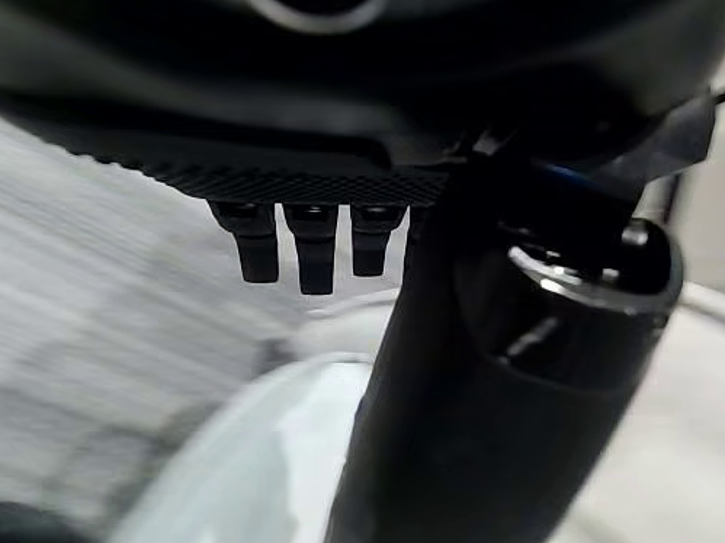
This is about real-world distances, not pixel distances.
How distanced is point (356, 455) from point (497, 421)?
3.2 centimetres

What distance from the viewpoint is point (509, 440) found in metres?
0.063

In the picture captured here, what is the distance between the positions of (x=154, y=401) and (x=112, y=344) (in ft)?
0.298

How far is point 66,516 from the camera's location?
1.734ft

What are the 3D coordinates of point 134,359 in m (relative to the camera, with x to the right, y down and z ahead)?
(-0.296, 0.115, 0.571)

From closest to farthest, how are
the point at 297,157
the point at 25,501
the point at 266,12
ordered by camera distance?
the point at 266,12 < the point at 297,157 < the point at 25,501

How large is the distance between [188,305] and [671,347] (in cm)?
56.3

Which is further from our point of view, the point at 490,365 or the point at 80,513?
the point at 80,513

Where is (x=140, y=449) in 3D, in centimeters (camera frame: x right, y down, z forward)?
(-28.7, 23.0, 56.5)

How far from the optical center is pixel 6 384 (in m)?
0.517

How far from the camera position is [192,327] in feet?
1.975

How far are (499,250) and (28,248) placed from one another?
2.095 feet

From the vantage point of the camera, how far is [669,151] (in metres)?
0.061

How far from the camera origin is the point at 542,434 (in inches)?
2.44

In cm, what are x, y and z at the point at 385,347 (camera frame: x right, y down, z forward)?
(0.4, 1.4, 7.7)

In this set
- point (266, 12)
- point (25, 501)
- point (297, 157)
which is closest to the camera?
point (266, 12)

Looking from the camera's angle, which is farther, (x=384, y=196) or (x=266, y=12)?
(x=384, y=196)

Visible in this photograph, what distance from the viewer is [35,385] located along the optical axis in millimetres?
528

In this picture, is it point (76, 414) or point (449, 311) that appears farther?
point (76, 414)

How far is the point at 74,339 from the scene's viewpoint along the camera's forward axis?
0.547 m

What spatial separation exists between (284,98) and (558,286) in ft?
0.136

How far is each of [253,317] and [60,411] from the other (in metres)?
0.256

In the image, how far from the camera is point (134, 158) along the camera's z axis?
0.070 m
